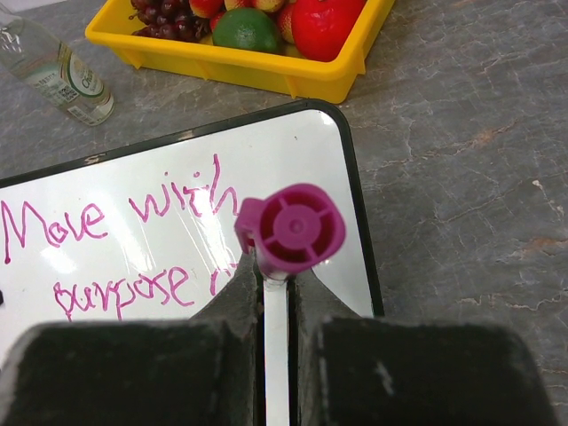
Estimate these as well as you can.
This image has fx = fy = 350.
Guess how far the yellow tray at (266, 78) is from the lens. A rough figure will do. Somewhere near 36cm.
